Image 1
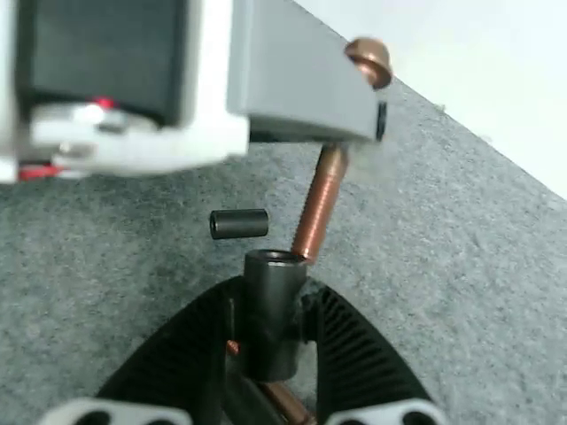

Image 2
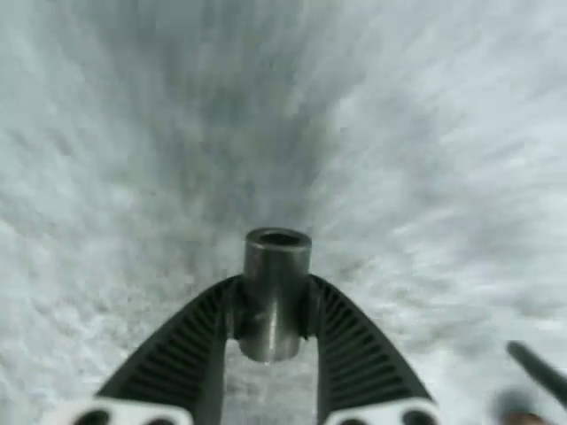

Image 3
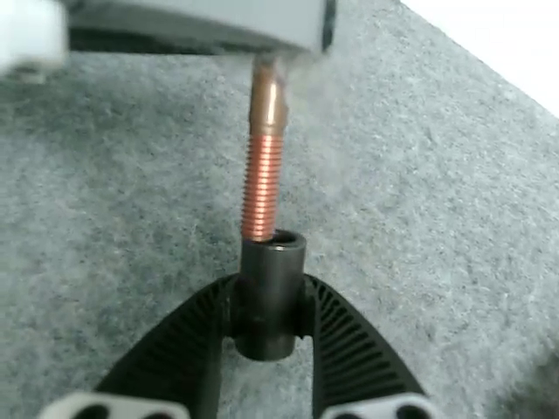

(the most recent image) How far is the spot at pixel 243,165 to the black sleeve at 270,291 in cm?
About 13.0 cm
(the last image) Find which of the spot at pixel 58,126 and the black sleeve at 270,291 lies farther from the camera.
The spot at pixel 58,126
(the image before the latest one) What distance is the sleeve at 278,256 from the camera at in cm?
About 10.8 cm
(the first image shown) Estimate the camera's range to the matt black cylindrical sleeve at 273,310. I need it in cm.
About 11.5 cm
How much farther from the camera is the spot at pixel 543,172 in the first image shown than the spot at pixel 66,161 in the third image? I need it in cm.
21.0 cm
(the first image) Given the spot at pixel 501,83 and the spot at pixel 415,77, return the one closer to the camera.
The spot at pixel 501,83
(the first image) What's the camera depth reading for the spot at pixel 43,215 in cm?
About 21.7 cm
